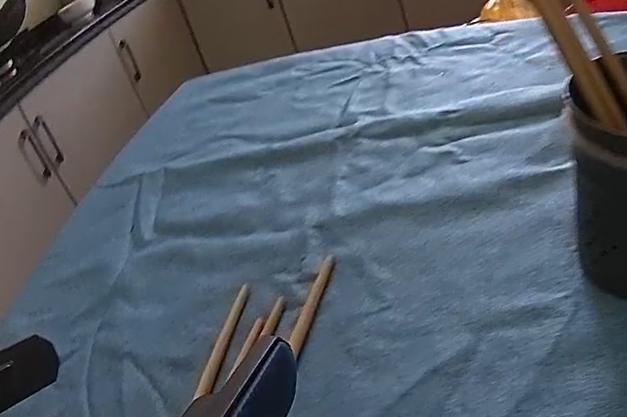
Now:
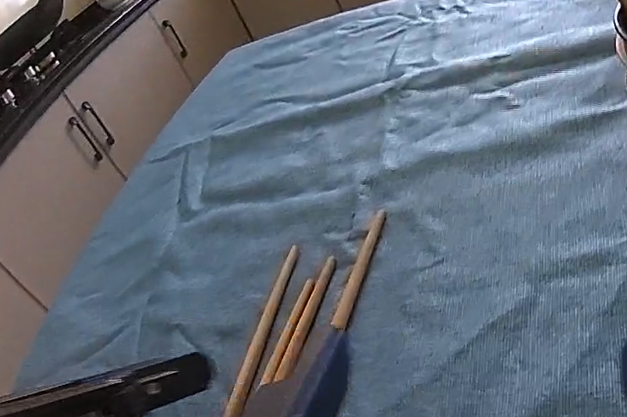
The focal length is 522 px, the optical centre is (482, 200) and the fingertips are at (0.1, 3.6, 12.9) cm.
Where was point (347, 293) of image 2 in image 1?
[296, 333]
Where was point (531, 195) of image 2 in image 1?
[474, 249]
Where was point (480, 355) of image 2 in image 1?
[423, 398]
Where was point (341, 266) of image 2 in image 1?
[291, 306]
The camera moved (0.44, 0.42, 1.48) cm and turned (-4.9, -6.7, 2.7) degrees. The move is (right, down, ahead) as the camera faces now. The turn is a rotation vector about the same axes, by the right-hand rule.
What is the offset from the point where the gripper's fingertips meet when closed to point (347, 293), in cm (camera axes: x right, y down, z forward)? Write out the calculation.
Same point in image 1: (296, 333)
Lens distortion: too large to triangulate
Estimated depth ≈ 25.8 cm
Right of the camera ≈ -6.9 cm
Down from the camera ≈ 4.8 cm
Offset = (right, down, depth) - fingertips = (-6.9, 4.8, 25.8) - (0.1, 3.6, 12.9) = (-7.0, 1.2, 12.9) cm
Between the fingers? no
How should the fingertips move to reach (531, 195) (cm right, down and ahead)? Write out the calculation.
Same point in image 1: (474, 249)
Lens distortion: small
Without the rotation = (474, 249) rotated by (4.9, 6.7, -2.7) degrees = (536, 203)
Disparity in y = 203 - 195 = 8 px, too small to triangulate
Estimated depth ≈ 28.0 cm
Right of the camera = (x - centre x) * depth / focal length = (531 - 482) * 28.0 / 522 = 2.6 cm
Down from the camera = (y - centre y) * depth / focal length = (195 - 200) * 28.0 / 522 = -0.3 cm
Offset = (right, down, depth) - fingertips = (2.6, -0.3, 28.0) - (0.1, 3.6, 12.9) = (2.5, -3.9, 15.1) cm
Between the fingers? no
